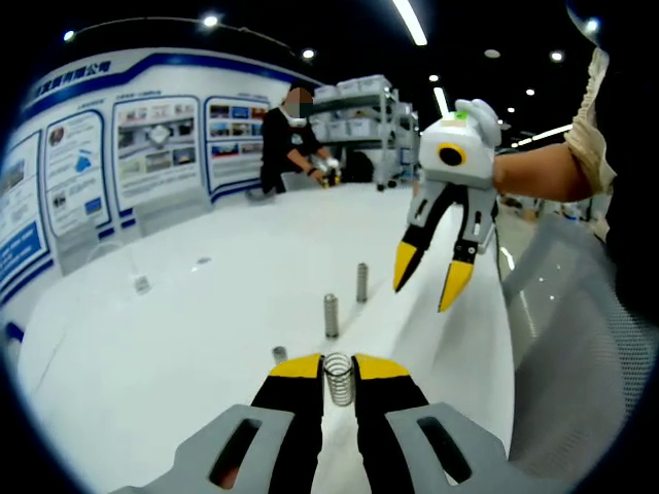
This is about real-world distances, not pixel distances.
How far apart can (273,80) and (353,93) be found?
113.6cm

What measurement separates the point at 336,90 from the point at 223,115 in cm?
136.7

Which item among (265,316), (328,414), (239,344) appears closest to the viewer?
(328,414)

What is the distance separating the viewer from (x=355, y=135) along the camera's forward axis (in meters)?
2.337

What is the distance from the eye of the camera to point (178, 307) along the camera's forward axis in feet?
0.936

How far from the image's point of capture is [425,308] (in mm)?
282

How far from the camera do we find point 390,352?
217 millimetres

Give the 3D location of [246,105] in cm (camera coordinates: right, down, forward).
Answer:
(-101.8, -173.1, 200.5)

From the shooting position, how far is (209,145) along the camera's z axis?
5.914 feet

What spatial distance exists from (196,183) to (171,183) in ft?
0.921

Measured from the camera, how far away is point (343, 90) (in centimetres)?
210.4

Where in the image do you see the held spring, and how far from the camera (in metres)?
(337, 379), 0.108 metres

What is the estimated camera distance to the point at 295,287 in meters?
0.347

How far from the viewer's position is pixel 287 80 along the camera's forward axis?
93.11 inches

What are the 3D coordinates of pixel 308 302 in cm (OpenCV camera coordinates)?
(-3.6, 7.2, 31.1)

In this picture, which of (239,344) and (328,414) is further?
(239,344)

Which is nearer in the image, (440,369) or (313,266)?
(440,369)

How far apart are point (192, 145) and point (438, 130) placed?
229.4cm
